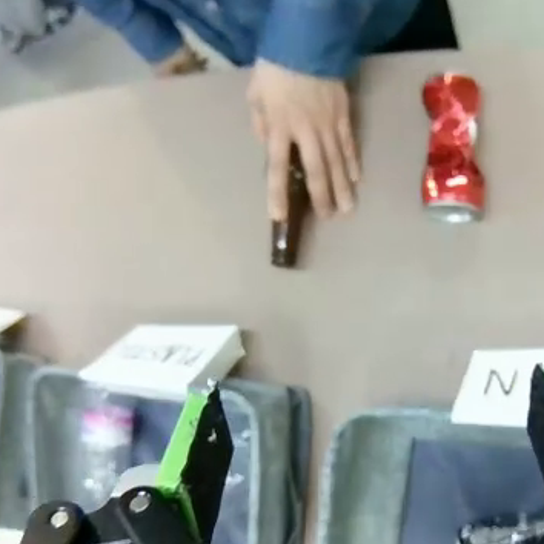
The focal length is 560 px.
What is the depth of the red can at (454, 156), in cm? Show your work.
Actual size ≈ 13.3 cm
Edges: (454, 74), (454, 222)
Size in pixels = 222 - 74 = 148 px
Distance from the camera = focal length * actual size / size in pixels = 560 * 13.3 / 148 = 50.3 cm
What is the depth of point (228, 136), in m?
0.60
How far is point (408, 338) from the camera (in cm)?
49.4
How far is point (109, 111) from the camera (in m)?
0.68
